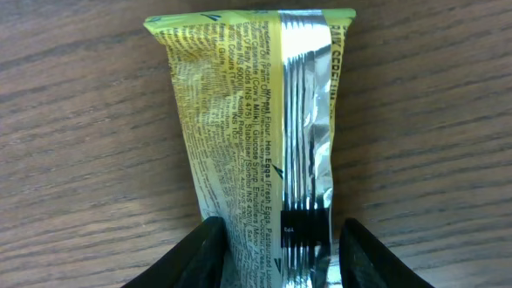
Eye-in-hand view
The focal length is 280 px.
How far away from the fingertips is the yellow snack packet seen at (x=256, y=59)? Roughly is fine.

0.06 meters

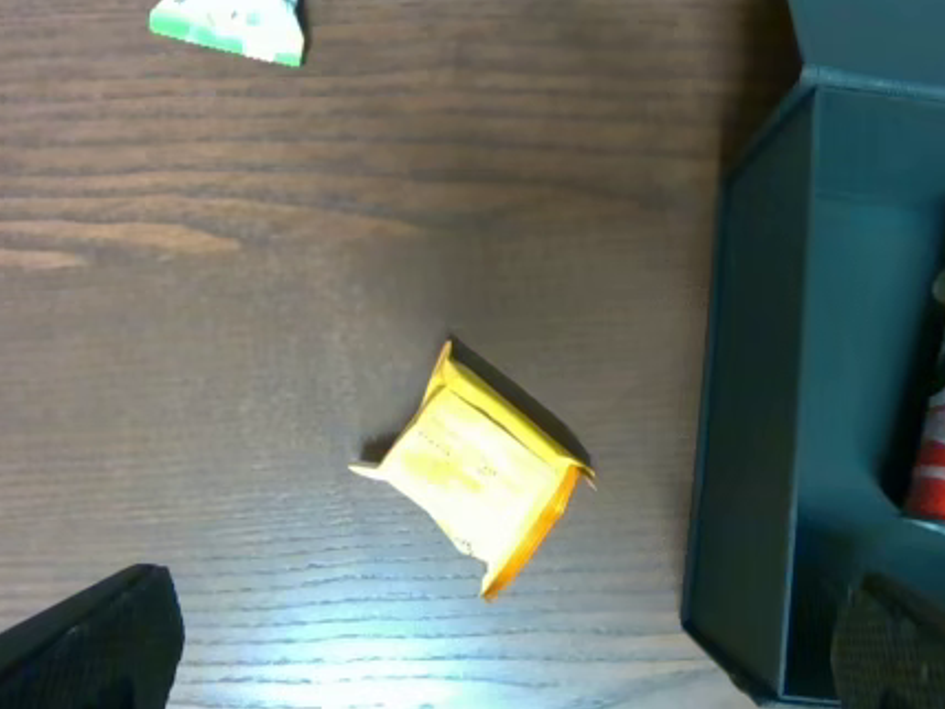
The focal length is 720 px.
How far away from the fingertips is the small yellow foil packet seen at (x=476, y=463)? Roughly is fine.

0.16 meters

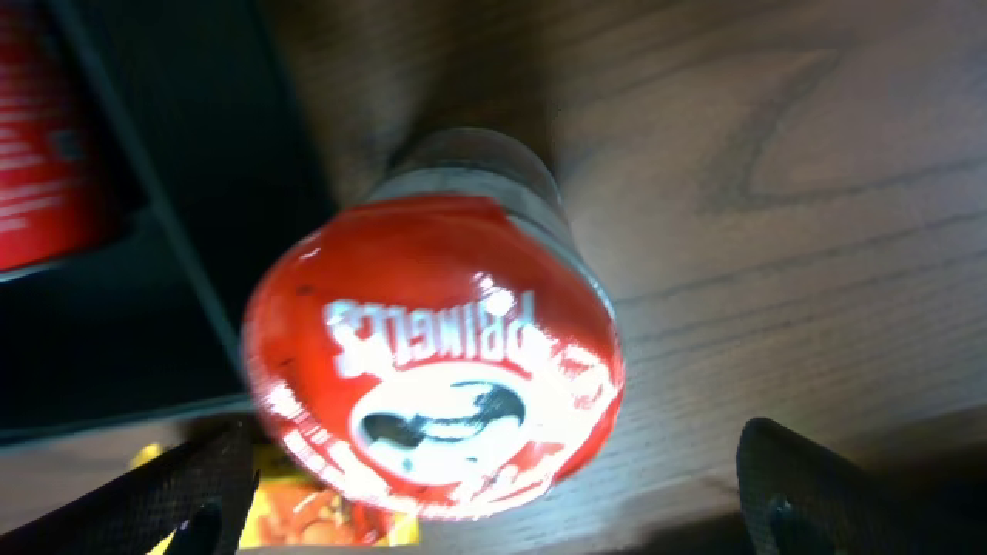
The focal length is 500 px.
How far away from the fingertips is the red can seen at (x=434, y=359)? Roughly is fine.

0.03 meters

